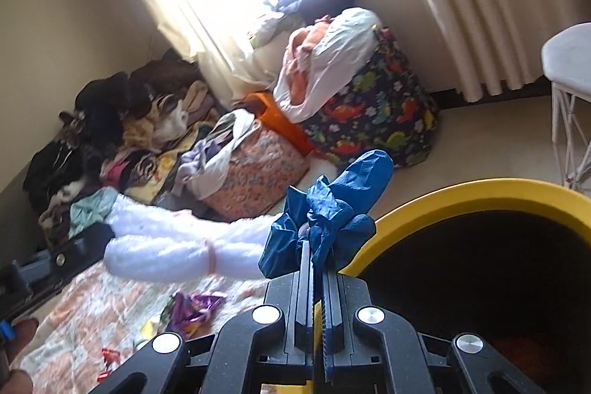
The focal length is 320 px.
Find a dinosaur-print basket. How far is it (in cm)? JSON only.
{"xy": [383, 110], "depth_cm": 106.8}
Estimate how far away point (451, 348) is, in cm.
6.5
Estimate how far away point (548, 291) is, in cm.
21.3
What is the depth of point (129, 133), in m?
1.548
